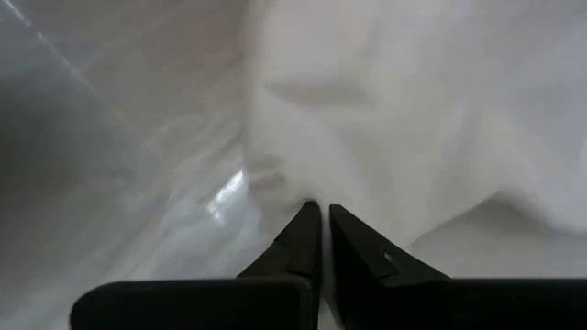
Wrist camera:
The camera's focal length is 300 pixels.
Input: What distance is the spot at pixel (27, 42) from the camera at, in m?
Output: 0.144m
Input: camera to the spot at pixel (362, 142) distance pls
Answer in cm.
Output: 14.8cm
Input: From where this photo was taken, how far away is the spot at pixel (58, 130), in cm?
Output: 13.9cm
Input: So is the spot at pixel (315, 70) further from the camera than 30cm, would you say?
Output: no
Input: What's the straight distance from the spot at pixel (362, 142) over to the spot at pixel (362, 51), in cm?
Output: 4.8cm
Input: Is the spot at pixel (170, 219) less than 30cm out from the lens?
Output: yes
